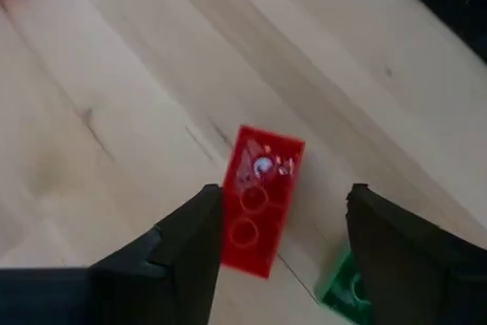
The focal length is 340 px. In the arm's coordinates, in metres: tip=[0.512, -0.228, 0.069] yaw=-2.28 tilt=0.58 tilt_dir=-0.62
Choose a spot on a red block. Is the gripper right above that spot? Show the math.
Red block: at (260, 199)
Going straight down, the gripper lands at: (283, 204)
Offset right in the picture ~ -0.011 m
Offset up in the picture ~ 0.002 m
Picture right, in the arm's axes = (cos(yaw), sin(yaw)) = (cos(-2.28), sin(-2.28)) = (-0.651, -0.759)
Picture up, in the arm's axes = (-sin(yaw), cos(yaw)) = (0.759, -0.651)
Move = offset right * picture right + offset up * picture up = -0.011 * (-0.651, -0.759) + 0.002 * (0.759, -0.651) = (0.009, 0.007) m
New position = tip + move = (0.512, -0.228) + (0.009, 0.007) = (0.521, -0.221) m
Distance to move = sqrt(0.009**2 + 0.007**2) = 0.011 m
Lined up (within 0.02 m)? 0.011 < 0.02, so yes
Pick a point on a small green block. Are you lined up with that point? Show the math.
Small green block: at (346, 285)
Going straight down, the gripper lands at: (283, 204)
Offset right in the picture ~ 0.031 m
Offset up in the picture ~ -0.039 m
Picture right, in the arm's axes = (cos(yaw), sin(yaw)) = (cos(-2.28), sin(-2.28)) = (-0.651, -0.759)
Picture up, in the arm's axes = (-sin(yaw), cos(yaw)) = (0.759, -0.651)
Move = offset right * picture right + offset up * picture up = 0.031 * (-0.651, -0.759) + (-0.039) * (0.759, -0.651) = (-0.050, 0.002) m
New position = tip + move = (0.512, -0.228) + (-0.050, 0.002) = (0.462, -0.226) m
Distance to move = sqrt((-0.050)**2 + 0.002**2) = 0.050 m
Lined up (within 0.02 m)? 0.050 >= 0.02, so no
